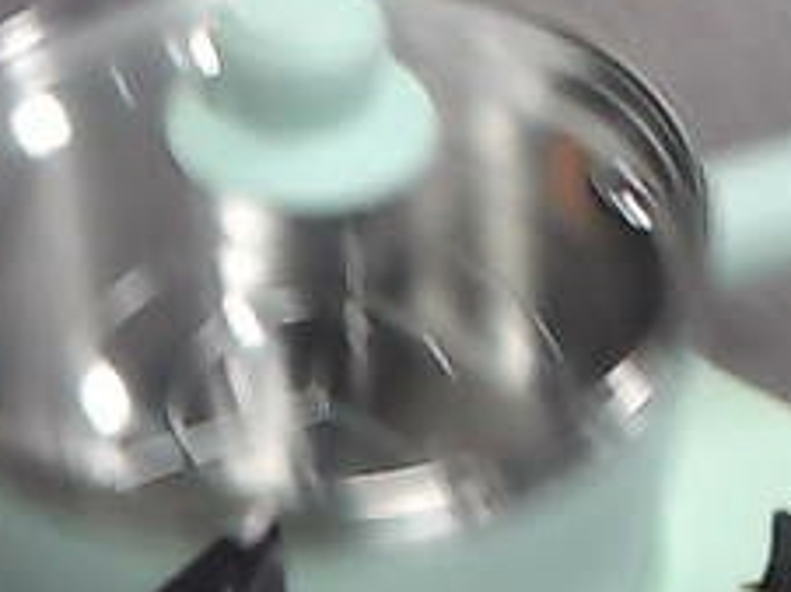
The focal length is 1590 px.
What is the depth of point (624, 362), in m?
0.276
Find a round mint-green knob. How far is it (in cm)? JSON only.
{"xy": [302, 124], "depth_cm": 28.5}
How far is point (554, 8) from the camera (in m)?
0.629
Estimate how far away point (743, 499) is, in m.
0.365
